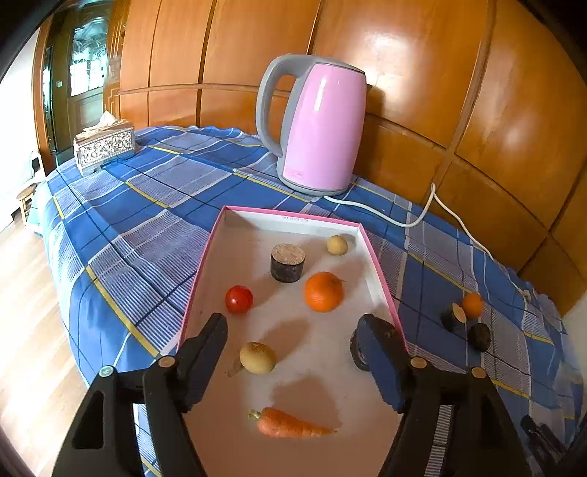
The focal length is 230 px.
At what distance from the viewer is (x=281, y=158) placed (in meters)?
0.368

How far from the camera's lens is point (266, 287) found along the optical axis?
225 millimetres

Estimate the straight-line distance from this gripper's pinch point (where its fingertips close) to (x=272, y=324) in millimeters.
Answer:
74

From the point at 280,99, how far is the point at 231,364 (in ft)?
1.923

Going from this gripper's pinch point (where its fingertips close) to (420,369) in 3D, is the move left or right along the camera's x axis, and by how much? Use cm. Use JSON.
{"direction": "right", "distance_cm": 4.6}

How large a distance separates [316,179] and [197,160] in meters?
0.269

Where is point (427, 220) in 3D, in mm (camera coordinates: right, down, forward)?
(290, -75, 417)

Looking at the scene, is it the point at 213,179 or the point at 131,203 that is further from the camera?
the point at 213,179

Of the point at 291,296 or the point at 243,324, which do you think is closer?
the point at 243,324

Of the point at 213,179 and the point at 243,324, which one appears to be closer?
the point at 243,324

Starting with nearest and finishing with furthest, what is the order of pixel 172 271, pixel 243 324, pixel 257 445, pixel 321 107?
pixel 257 445 → pixel 243 324 → pixel 172 271 → pixel 321 107

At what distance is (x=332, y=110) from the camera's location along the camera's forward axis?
287 millimetres

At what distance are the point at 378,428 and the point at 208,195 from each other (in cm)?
37.6

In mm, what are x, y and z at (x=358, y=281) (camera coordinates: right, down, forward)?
(77, 30, 253)

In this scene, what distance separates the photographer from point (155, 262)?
21.9cm

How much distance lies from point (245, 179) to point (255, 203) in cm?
8.2

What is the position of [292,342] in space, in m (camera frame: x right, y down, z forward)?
(0.001, 0.076, 0.187)

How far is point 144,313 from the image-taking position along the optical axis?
0.174 m

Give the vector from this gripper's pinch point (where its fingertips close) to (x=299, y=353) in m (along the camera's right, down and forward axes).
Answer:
(0.007, 0.049, 0.049)

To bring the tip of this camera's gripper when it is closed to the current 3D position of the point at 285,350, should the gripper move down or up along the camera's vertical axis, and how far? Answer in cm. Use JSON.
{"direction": "down", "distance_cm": 4.6}

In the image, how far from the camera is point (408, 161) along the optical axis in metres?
0.431

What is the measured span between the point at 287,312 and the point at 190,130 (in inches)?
26.48

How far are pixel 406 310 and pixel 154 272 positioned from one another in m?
0.289

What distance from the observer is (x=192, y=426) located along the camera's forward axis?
117 millimetres

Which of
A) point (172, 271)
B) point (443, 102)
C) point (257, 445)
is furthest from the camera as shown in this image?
point (443, 102)

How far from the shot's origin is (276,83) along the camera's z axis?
10.64 inches

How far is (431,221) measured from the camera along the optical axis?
1.366 ft
